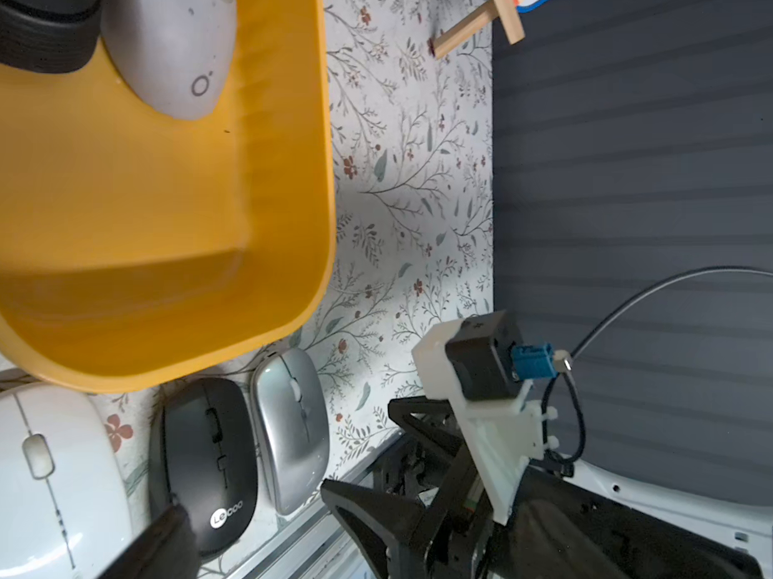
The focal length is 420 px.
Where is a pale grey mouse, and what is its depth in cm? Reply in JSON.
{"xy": [288, 392], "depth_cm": 27.5}
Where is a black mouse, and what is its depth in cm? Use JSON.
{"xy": [200, 442], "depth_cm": 22.0}
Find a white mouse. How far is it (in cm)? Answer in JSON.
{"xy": [34, 523], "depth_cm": 15.4}
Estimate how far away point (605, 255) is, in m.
0.614
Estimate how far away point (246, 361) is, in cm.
26.9
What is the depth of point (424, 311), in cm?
47.1
